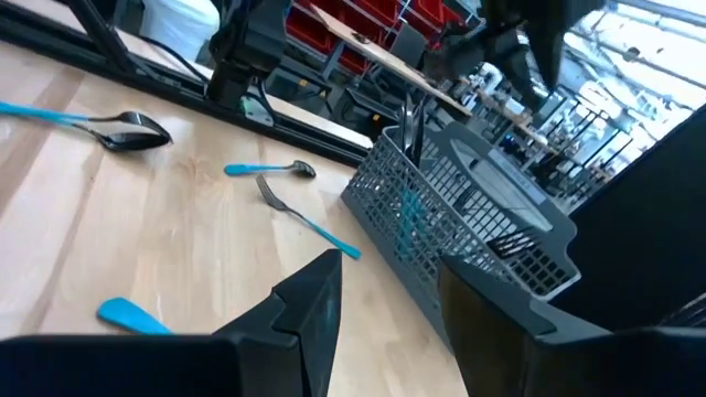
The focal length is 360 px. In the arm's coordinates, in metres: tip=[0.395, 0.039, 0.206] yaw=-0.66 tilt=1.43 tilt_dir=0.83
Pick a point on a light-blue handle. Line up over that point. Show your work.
Light-blue handle: pixel (118, 312)
Spot straight below the gripper: below the image
Gap right in the image ≈ -0.098 m
Gap up in the image ≈ 0.097 m
Image right, in the arm's axes = (cos(yaw), sin(yaw)) = (cos(-0.66), sin(-0.66)) = (0.790, -0.613)
Image up, in the arm's axes = (-sin(yaw), cos(yaw)) = (0.613, 0.790)
Move = gap right × image right + gap up × image up = -0.098 × (0.790, -0.613) + 0.097 × (0.613, 0.790) = (-0.018, 0.137) m
Target = tip + move = (0.395, 0.039) + (-0.018, 0.137) = (0.377, 0.176) m
Length of the move = √((-0.018)² + 0.137²) = 0.138 m
Lined up already (within 0.02 m)? 0.138 ≥ 0.02, so no
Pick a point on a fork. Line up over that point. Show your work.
Fork: pixel (276, 203)
Spot straight below the gripper: below the image
Gap right in the image ≈ -0.020 m
Gap up in the image ≈ 0.323 m
Image right, in the arm's axes = (cos(yaw), sin(yaw)) = (cos(-0.66), sin(-0.66)) = (0.790, -0.613)
Image up, in the arm's axes = (-sin(yaw), cos(yaw)) = (0.613, 0.790)
Move = gap right × image right + gap up × image up = -0.020 × (0.790, -0.613) + 0.323 × (0.613, 0.790) = (0.182, 0.267) m
Target = tip + move = (0.395, 0.039) + (0.182, 0.267) = (0.577, 0.306) m
Length of the move = √(0.182² + 0.267²) = 0.323 m
Lined up already (within 0.02 m)? 0.323 ≥ 0.02, so no
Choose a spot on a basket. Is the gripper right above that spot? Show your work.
Basket: pixel (432, 210)
Spot straight below the gripper: below the image
Gap right in the image ≈ 0.164 m
Gap up in the image ≈ 0.317 m
Image right, in the arm's axes = (cos(yaw), sin(yaw)) = (cos(-0.66), sin(-0.66)) = (0.790, -0.613)
Image up, in the arm's axes = (-sin(yaw), cos(yaw)) = (0.613, 0.790)
Move = gap right × image right + gap up × image up = 0.164 × (0.790, -0.613) + 0.317 × (0.613, 0.790) = (0.324, 0.150) m
Target = tip + move = (0.395, 0.039) + (0.324, 0.150) = (0.719, 0.189) m
Length of the move = √(0.324² + 0.150²) = 0.357 m
Lined up (within 0.02 m)? 0.357 ≥ 0.02, so no
